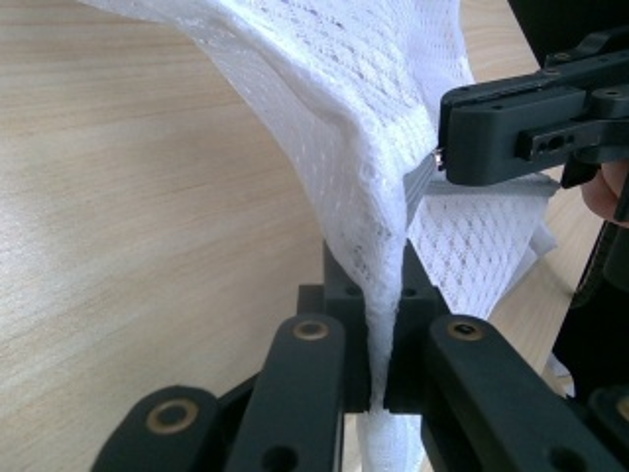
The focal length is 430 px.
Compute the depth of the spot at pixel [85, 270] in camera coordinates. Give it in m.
0.11 metres.
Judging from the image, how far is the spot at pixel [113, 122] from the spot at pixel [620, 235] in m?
0.21 metres.
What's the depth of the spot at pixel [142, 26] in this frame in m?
0.14 metres.
